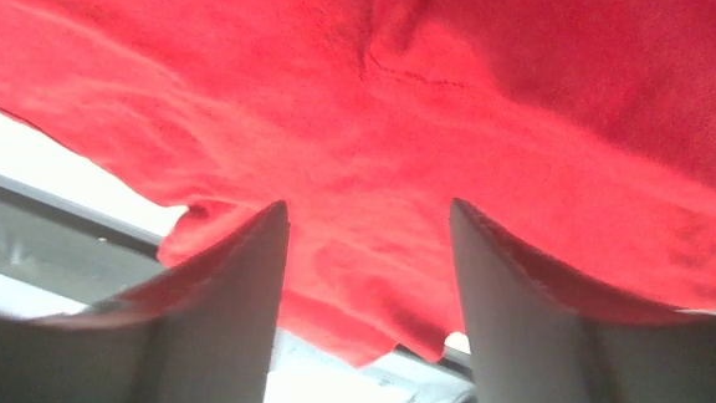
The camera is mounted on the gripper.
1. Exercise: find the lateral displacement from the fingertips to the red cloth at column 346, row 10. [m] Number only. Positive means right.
-0.007
